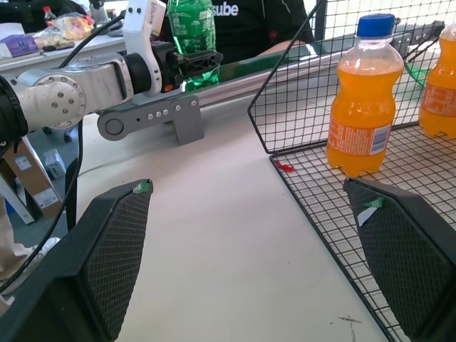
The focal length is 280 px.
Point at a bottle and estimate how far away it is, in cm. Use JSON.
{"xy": [363, 108], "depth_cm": 26.4}
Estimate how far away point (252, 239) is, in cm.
25.8
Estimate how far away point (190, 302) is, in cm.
21.6
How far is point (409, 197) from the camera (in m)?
0.073
